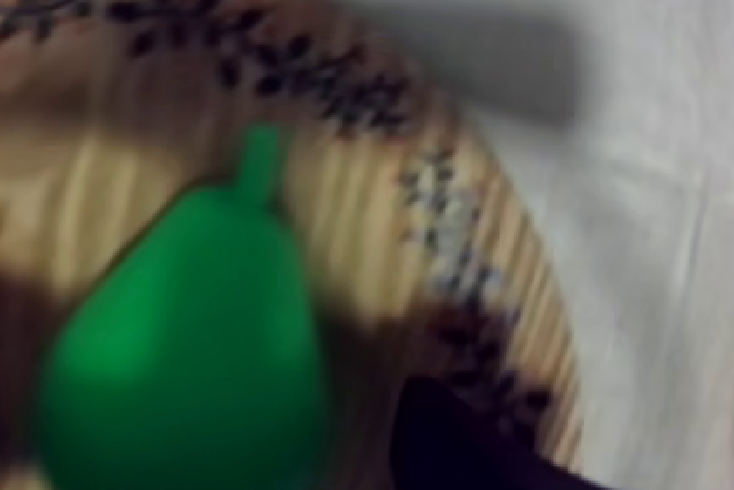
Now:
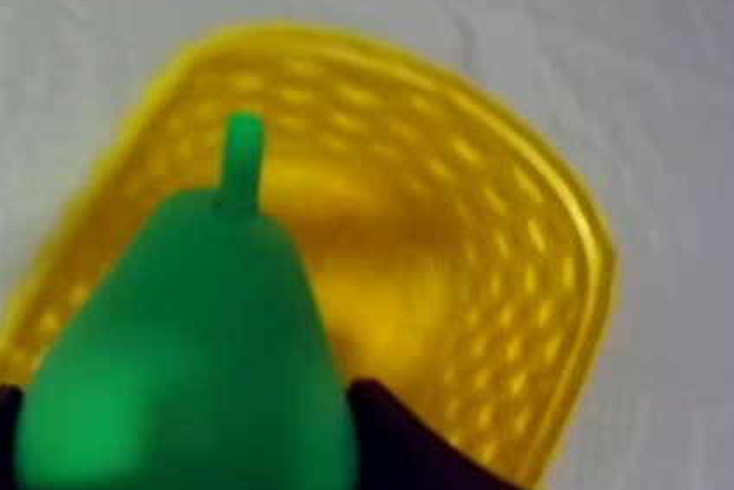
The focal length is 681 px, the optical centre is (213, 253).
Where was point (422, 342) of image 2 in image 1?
out of view
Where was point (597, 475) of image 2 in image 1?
out of view
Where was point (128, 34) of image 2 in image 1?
out of view
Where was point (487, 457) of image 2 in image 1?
out of view
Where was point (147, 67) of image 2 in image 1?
out of view
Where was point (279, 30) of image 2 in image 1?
out of view
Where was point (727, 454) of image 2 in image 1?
out of view
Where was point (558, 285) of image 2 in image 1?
out of view
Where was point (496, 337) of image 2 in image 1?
out of view
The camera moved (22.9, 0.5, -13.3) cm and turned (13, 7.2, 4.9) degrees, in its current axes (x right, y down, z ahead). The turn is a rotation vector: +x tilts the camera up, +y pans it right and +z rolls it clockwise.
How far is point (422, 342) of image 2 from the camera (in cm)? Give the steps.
Same point in image 1: out of view, so can't triangulate
Depth by eye ≈ 30.0 cm
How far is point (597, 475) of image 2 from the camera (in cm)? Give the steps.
Same point in image 1: out of view, so can't triangulate
Depth by eye ≈ 29.5 cm
